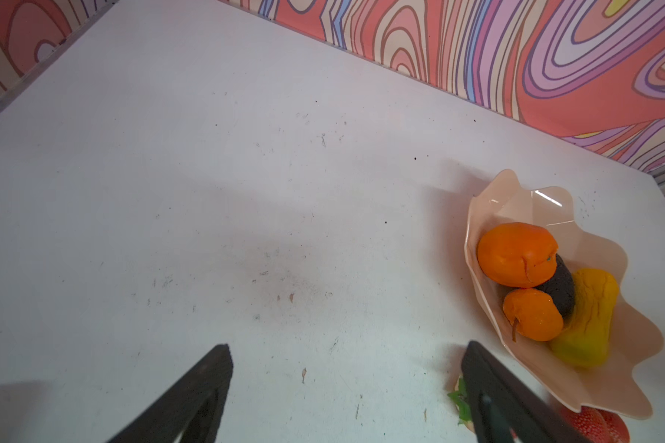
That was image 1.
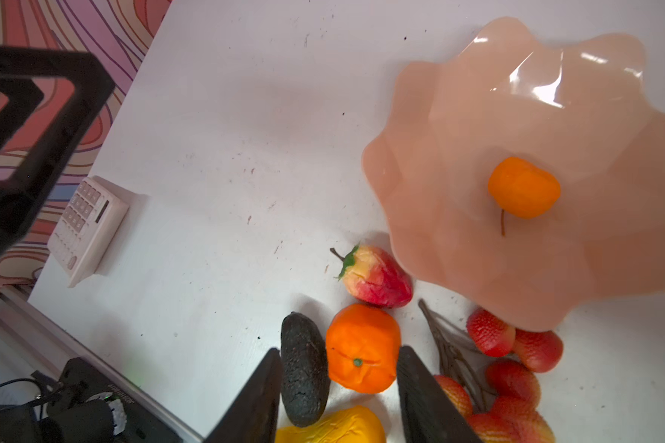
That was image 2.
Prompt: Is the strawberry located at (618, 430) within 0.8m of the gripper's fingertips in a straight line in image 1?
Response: Yes.

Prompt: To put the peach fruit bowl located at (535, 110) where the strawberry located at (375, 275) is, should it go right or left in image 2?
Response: Left.

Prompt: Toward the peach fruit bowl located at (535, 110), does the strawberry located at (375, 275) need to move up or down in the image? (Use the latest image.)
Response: Up.

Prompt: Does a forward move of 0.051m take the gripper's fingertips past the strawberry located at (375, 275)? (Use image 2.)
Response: No.

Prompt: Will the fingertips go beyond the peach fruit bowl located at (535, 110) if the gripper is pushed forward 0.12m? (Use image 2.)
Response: No.

